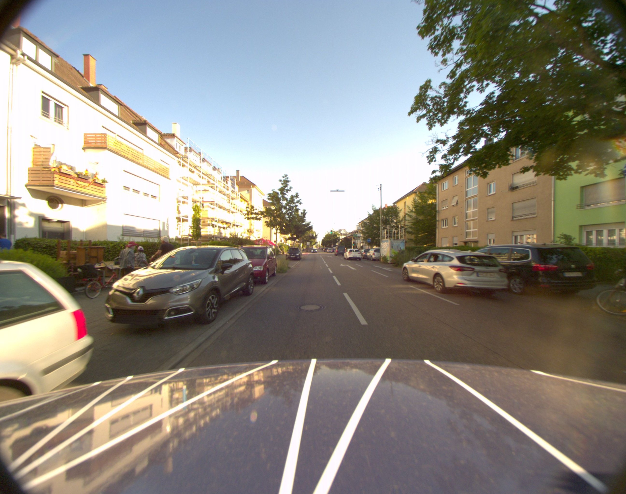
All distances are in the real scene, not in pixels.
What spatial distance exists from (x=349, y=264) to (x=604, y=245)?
57.3 ft

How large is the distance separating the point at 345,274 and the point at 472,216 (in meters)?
21.7

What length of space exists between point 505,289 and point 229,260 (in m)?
7.37

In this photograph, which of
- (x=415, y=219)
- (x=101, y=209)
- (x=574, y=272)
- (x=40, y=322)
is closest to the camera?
(x=40, y=322)

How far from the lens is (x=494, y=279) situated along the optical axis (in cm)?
576

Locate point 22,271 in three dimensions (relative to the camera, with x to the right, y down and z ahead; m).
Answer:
(-7.25, 0.55, 5.47)

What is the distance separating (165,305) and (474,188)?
32.3 meters

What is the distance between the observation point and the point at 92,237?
13542 millimetres

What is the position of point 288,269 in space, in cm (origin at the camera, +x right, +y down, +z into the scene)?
(-195, 149, 1635)

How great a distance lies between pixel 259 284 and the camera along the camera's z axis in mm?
8711

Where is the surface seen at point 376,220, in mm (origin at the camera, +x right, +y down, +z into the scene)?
(12060, -5691, 42791)

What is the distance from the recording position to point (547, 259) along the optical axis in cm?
683

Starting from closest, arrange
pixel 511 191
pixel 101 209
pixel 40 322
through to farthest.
pixel 40 322 < pixel 101 209 < pixel 511 191

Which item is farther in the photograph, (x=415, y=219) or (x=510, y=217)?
(x=415, y=219)

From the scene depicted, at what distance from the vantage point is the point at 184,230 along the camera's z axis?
79.3 feet

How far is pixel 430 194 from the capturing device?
35.6 metres

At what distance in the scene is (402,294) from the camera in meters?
8.11

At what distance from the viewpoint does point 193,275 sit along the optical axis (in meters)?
4.51

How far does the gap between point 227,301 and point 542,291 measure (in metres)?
9.22

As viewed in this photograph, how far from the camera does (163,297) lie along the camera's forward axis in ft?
12.2

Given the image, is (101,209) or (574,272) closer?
(574,272)

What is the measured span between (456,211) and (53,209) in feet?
125

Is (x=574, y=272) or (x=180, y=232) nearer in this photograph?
(x=574, y=272)
